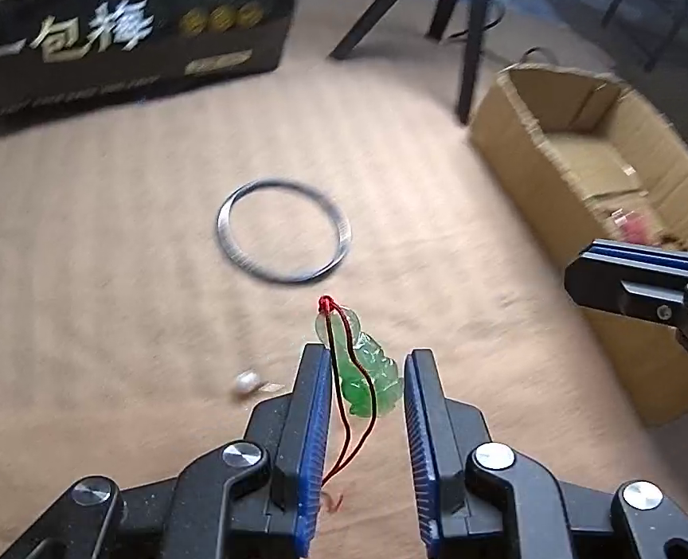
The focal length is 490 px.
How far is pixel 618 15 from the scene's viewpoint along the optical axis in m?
1.797

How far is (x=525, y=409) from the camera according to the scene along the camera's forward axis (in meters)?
0.241

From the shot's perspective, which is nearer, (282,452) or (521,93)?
(282,452)

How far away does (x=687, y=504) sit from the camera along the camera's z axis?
22.6 centimetres

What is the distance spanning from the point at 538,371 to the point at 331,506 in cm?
13.7

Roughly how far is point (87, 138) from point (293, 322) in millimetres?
177

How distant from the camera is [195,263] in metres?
0.244

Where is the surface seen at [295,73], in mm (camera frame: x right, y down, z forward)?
(-39, -159, 356)

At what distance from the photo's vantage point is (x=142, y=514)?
0.071 m

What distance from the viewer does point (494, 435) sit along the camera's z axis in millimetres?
230

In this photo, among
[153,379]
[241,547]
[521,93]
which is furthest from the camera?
[521,93]

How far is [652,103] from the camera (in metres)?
1.340

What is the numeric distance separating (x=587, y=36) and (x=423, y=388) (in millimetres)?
1923

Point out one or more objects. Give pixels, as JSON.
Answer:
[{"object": "green carved jade pendant", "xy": [369, 378]}]

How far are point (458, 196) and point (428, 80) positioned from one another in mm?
140

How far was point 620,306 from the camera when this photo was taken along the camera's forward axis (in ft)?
0.464

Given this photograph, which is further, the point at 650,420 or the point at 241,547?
the point at 650,420

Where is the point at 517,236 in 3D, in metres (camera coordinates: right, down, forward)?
(0.115, -0.028, 0.311)
